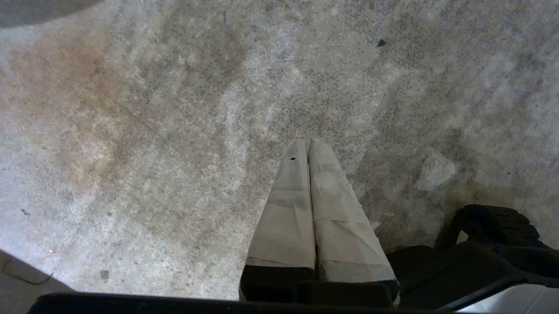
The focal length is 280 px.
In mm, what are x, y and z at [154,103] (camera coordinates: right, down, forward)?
(-209, -98, 477)

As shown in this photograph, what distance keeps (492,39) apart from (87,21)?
2.105 ft

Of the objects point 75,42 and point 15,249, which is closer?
point 75,42

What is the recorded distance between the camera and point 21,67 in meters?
0.47

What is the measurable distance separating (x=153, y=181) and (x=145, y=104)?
137mm

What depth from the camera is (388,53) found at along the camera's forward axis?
44.7 cm

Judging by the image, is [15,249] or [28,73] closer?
[28,73]

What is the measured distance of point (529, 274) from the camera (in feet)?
0.90

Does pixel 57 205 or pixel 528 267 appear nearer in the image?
pixel 528 267

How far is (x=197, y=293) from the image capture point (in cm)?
56.4

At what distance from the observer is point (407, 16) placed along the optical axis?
432mm

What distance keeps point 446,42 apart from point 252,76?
1.023ft

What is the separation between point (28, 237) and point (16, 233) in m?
0.02

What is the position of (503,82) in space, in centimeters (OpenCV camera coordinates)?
(36.4, -12.8, 45.0)

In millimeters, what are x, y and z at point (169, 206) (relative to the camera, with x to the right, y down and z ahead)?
(-202, 84, 522)

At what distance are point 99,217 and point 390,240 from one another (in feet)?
1.81

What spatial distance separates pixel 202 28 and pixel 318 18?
0.18m

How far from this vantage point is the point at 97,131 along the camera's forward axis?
493 millimetres

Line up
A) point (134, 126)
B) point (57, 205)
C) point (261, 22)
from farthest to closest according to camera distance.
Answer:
point (57, 205) → point (134, 126) → point (261, 22)

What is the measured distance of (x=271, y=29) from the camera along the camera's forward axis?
17.47 inches

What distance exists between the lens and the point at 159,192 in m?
0.52

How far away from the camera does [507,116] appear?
463mm

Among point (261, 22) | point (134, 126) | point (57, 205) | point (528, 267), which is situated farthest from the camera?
point (57, 205)
